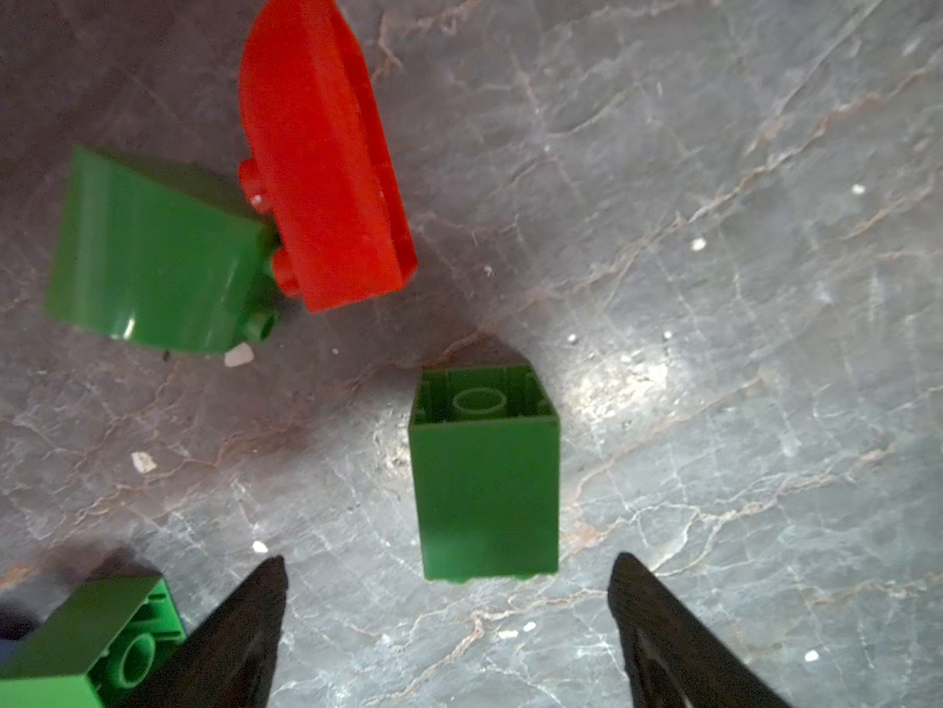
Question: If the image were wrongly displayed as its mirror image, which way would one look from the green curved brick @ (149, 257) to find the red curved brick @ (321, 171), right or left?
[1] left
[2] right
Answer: 1

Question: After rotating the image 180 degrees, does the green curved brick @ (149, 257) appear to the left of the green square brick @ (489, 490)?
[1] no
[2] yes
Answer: 1

